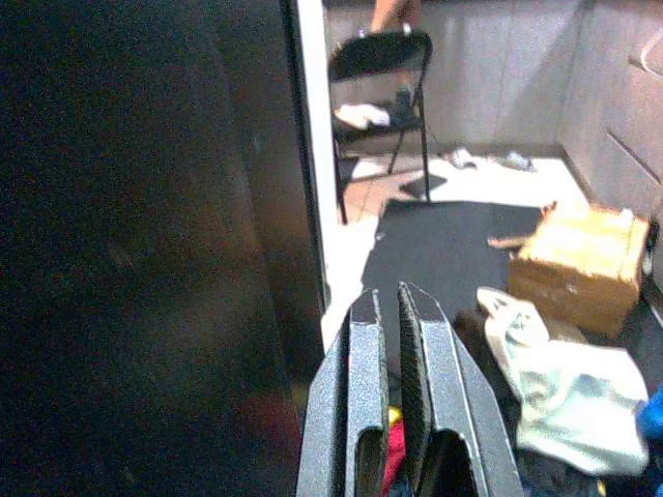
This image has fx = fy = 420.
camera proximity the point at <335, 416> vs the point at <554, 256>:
The point at <335, 416>.
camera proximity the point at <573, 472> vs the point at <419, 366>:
The point at <419, 366>.
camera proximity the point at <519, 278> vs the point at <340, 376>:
The point at <340, 376>.
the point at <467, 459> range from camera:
64 mm.
